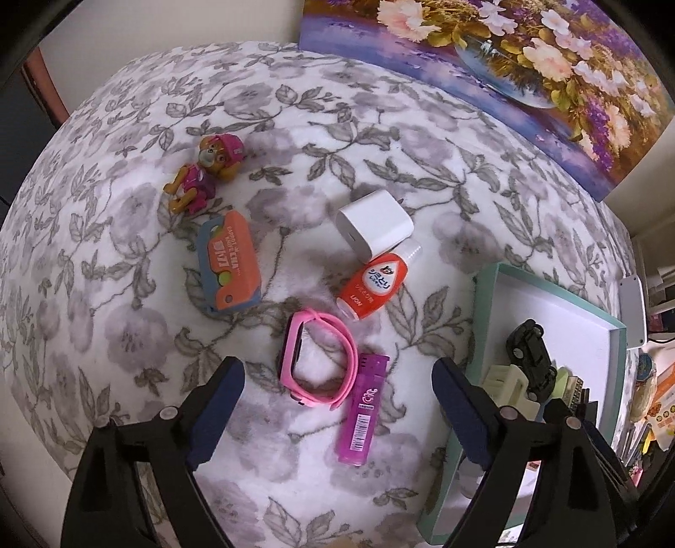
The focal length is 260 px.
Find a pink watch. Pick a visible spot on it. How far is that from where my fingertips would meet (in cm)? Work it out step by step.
Where the fingertips would meet: pixel (335, 357), depth ~ 13.1 cm
Pink watch: pixel (333, 324), depth ~ 16.4 cm
Ahead = object depth - fingertip depth = 16.4 - 13.1 = 3.3 cm
Right of the fingertips ~ -0.1 cm
Down from the fingertips ~ -1.3 cm
Distance = sqrt(ahead**2 + right**2 + down**2) = sqrt(3.3**2 + (-0.1)**2 + (-1.3)**2) = 3.5 cm
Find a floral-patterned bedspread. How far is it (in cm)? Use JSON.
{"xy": [122, 324], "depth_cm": 15.7}
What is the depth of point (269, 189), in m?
0.198
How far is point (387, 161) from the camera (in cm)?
21.7
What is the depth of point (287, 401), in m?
0.160
